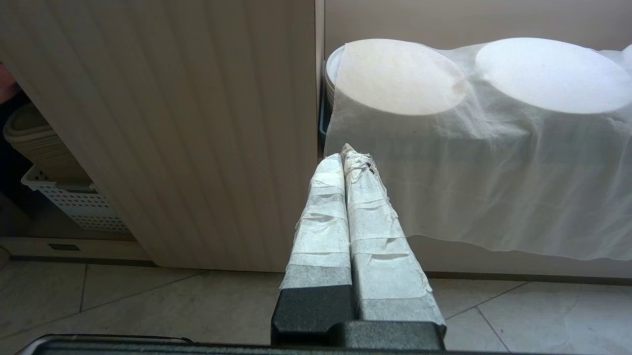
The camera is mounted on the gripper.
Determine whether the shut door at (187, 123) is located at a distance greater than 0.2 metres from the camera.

Yes.

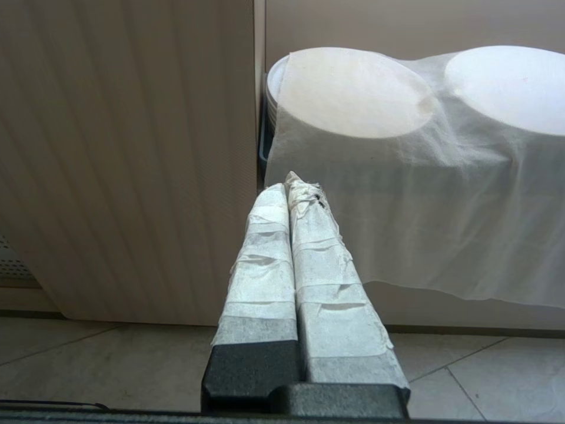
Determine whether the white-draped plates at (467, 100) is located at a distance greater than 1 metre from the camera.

No.

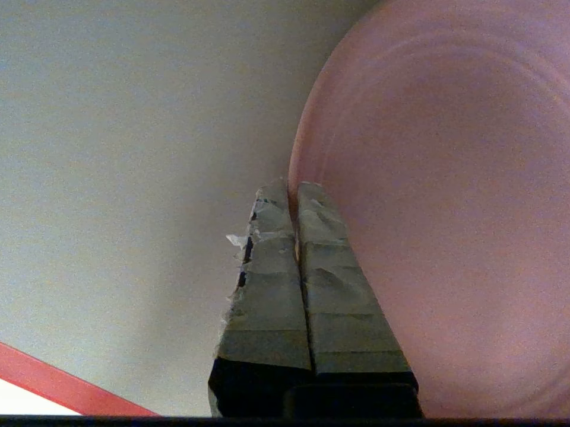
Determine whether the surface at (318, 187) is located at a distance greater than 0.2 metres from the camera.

No.

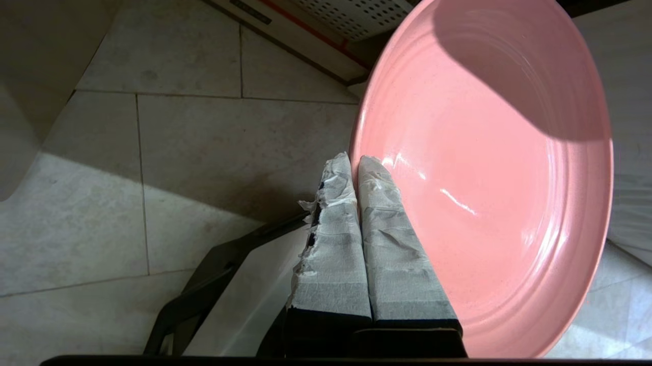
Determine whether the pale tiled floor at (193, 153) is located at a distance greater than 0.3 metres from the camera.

Yes.

